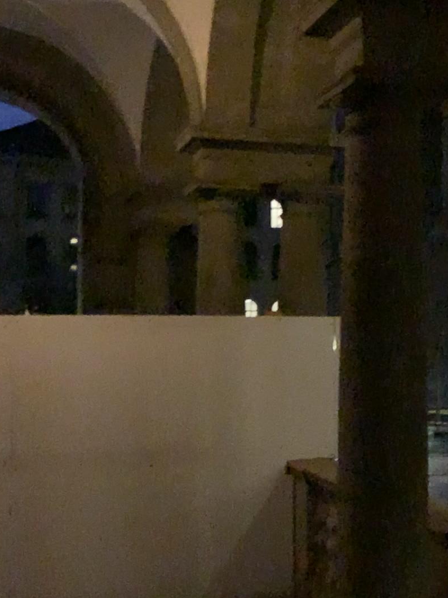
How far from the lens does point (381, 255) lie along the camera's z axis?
13.1ft

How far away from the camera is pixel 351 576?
396 cm

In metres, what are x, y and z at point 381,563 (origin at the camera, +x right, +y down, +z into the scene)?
(0.68, 1.15, 3.90)

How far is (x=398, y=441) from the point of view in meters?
3.92

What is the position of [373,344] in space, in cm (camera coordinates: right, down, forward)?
(66, 20, 397)

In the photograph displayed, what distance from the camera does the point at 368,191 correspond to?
4.01 m

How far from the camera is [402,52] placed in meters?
4.01

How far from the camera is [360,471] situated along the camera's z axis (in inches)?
155

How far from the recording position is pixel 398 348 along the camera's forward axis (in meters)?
3.93

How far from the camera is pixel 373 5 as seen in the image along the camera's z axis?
3963 mm

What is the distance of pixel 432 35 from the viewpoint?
4.05 metres
